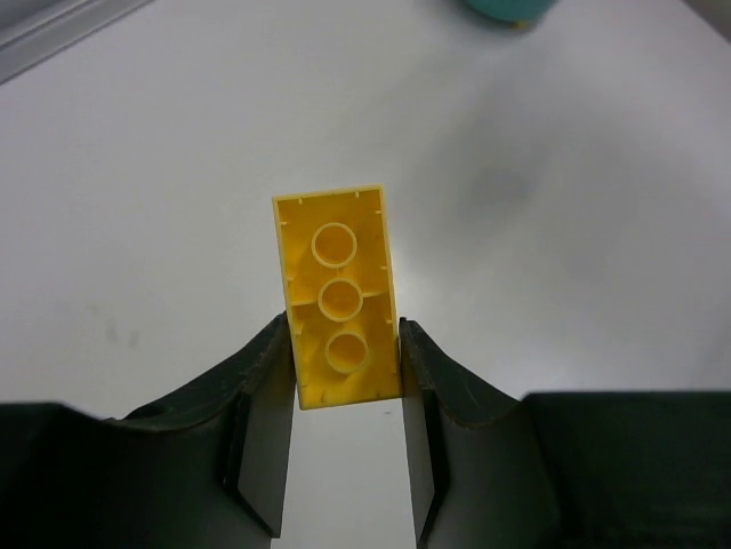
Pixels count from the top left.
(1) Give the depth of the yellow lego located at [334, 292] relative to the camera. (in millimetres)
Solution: 129
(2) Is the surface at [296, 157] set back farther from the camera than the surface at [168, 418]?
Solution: yes
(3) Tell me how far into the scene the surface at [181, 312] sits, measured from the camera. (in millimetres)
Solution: 342
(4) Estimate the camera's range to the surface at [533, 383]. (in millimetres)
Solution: 385
